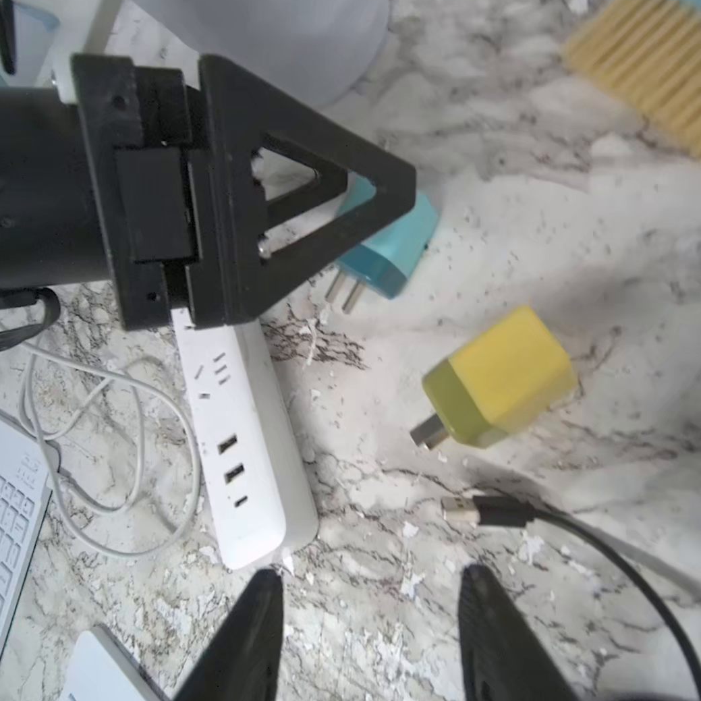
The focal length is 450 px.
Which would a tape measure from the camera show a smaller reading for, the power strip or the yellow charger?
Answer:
The yellow charger
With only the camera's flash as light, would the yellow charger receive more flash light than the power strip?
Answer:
Yes
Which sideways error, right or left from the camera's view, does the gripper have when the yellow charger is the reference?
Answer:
Left
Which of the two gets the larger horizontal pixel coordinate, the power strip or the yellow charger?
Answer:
The yellow charger
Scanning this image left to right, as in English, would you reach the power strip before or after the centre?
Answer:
Before
